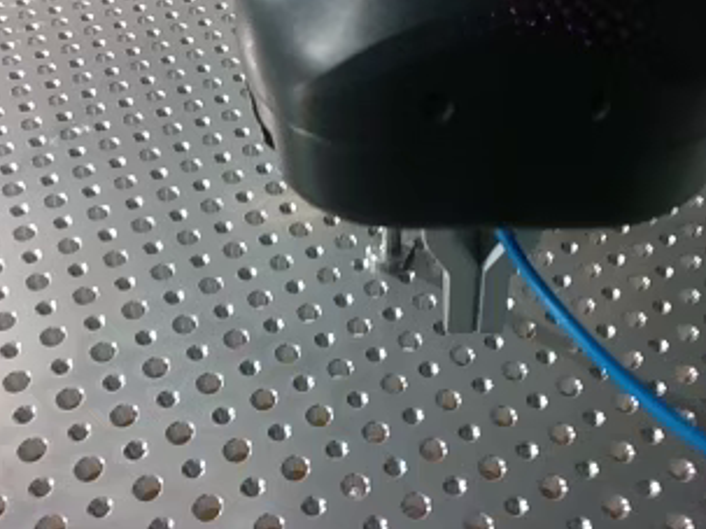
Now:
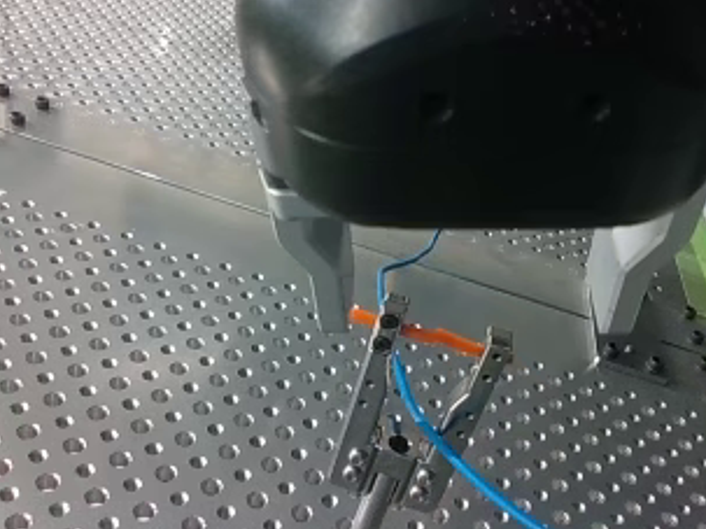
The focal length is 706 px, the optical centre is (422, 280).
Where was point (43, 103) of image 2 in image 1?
out of view
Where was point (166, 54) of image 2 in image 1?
out of view
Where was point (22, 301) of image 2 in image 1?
[148, 6]
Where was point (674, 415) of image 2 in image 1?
out of view
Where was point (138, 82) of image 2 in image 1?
out of view
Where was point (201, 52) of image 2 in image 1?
out of view
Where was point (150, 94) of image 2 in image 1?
out of view
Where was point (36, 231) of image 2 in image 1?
out of view
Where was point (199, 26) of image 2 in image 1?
out of view
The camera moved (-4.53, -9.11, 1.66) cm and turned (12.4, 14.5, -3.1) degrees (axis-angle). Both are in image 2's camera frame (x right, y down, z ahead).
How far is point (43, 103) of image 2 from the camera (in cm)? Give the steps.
In image 1: out of view, so can't triangulate
Depth ≈ 50.7 cm
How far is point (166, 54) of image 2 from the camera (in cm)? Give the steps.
In image 1: out of view, so can't triangulate
Depth ≈ 64.2 cm
